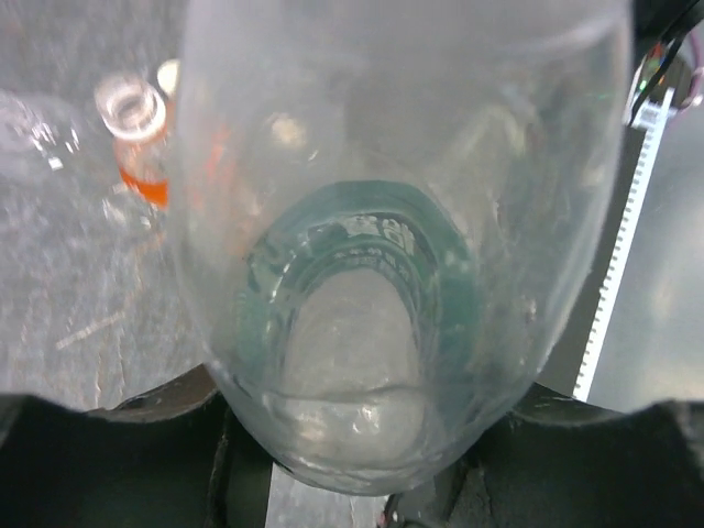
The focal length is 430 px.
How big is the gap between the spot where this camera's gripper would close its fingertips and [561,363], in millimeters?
318

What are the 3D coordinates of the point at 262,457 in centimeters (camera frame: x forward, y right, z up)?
(9.8, -2.2, -4.4)

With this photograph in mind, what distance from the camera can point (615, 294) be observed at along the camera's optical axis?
1.352ft

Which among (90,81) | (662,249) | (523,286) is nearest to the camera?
(523,286)

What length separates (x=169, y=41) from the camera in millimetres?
469

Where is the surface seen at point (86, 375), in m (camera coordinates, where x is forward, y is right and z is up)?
(0.390, -0.248, -0.100)

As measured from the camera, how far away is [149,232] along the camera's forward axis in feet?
1.381

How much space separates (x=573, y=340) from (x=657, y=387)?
86mm

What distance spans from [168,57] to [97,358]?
0.321 meters

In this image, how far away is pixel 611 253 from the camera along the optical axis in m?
0.421

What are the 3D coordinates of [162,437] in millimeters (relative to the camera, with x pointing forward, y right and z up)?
(49, -22, -20)

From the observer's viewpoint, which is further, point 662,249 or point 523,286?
point 662,249

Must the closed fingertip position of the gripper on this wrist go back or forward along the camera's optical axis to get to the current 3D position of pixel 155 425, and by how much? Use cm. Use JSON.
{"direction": "back", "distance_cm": 9.9}

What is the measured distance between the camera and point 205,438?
0.062 metres

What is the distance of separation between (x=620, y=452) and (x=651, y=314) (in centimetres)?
45.2

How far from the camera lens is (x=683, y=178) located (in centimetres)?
44.1

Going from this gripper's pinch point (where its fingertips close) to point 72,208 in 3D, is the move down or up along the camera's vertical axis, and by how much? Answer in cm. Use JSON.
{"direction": "up", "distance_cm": 7.6}

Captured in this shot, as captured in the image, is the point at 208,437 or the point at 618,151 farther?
the point at 618,151

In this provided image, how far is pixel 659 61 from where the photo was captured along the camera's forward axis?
0.461 metres

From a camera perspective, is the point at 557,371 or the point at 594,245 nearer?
the point at 557,371

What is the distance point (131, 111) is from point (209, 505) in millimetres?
212

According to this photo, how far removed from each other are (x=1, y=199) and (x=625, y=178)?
0.631 m

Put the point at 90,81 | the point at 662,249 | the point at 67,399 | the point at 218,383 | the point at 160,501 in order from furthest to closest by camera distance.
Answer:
the point at 90,81 > the point at 662,249 > the point at 67,399 > the point at 218,383 > the point at 160,501

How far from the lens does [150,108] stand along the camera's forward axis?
21.9cm

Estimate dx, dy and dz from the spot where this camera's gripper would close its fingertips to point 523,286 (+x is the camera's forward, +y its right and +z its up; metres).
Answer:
(0.133, 0.110, 0.005)

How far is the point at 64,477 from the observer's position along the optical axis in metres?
0.038

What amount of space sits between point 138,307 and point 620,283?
1.519 ft
